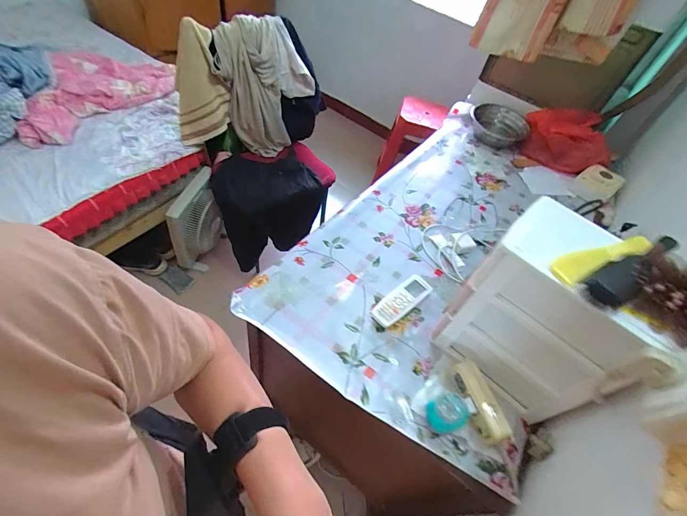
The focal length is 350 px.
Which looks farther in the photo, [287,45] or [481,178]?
[287,45]

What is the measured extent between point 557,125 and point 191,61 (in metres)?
1.198

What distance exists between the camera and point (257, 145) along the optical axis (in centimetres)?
142.2

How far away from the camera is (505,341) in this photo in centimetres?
60.0

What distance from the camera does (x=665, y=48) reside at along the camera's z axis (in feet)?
4.773

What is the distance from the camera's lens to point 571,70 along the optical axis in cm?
112.3

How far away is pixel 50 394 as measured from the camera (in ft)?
0.502

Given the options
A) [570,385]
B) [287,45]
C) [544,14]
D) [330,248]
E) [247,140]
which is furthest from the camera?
[247,140]

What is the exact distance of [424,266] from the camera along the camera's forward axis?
2.754 feet

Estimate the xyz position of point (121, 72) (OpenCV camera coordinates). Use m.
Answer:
(-0.825, -0.690, 1.293)

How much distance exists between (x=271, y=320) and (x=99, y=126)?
1.097m

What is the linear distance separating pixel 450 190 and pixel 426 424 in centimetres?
66.8

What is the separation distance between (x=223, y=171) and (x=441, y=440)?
1.244 m

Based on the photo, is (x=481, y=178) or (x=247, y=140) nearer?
(x=481, y=178)

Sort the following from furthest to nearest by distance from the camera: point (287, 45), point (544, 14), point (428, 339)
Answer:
point (287, 45), point (544, 14), point (428, 339)

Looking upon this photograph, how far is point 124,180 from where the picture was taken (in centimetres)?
116.9

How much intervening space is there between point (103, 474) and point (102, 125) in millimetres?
1432

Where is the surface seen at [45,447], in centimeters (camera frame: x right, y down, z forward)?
(-12.9, 8.2, 15.0)

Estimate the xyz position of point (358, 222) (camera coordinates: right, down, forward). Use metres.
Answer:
(0.037, -0.091, 0.885)

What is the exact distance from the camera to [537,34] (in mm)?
1037

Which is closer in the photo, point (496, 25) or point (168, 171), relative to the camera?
point (496, 25)

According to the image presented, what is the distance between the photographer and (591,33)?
3.319 feet

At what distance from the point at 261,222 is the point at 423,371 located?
107.3 cm
